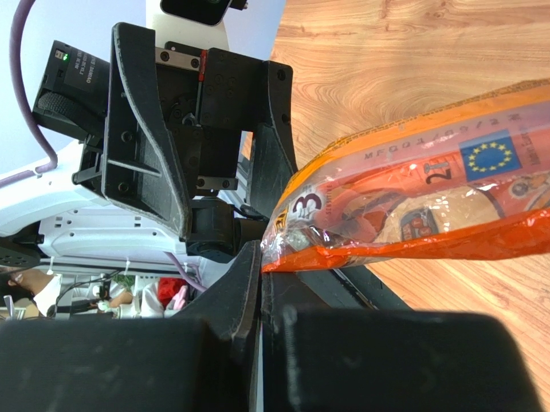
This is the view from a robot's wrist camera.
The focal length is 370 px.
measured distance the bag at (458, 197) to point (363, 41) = 44.1 cm.
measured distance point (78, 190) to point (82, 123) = 11.1 cm.
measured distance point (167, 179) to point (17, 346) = 15.1 cm.
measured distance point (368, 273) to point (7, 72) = 70.3 cm.
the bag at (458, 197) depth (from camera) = 9.9 cm.
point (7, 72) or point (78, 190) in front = Point (78, 190).
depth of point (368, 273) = 43.1 cm.
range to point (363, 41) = 48.0 cm.
